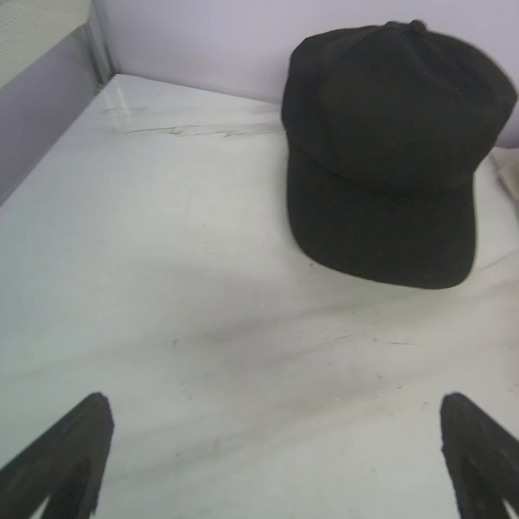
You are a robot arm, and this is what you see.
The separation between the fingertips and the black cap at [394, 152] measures 23 cm.
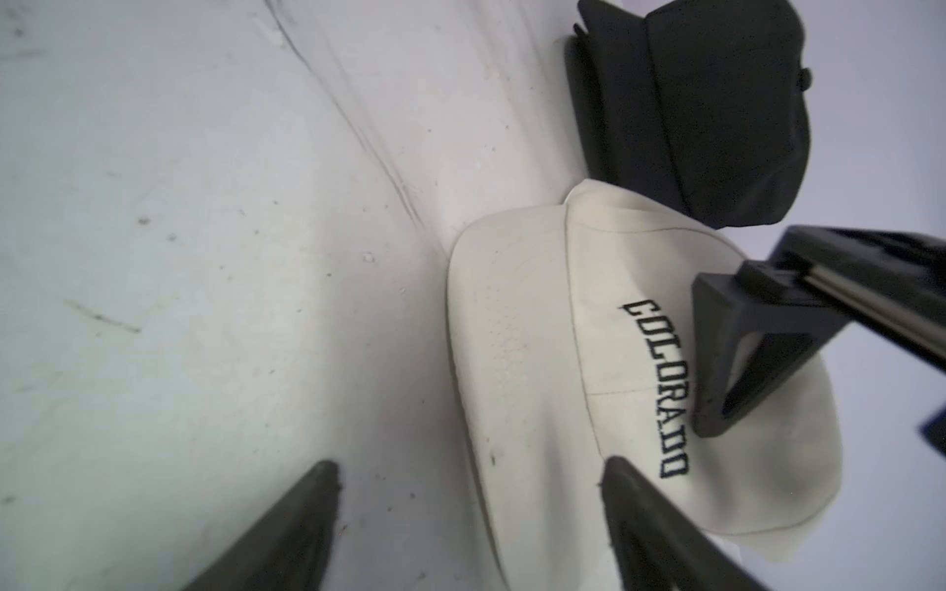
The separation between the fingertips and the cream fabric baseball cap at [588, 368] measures 9 cm.
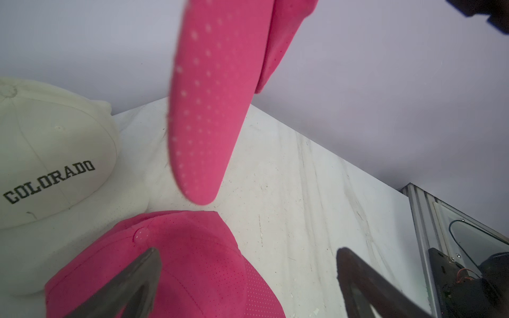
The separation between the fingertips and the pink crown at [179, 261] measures 14 cm.
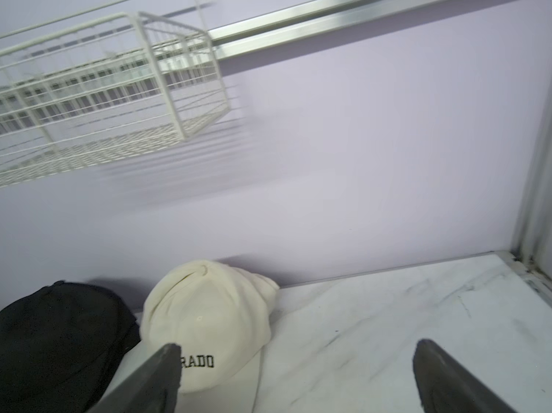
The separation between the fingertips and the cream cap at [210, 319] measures 27 cm.
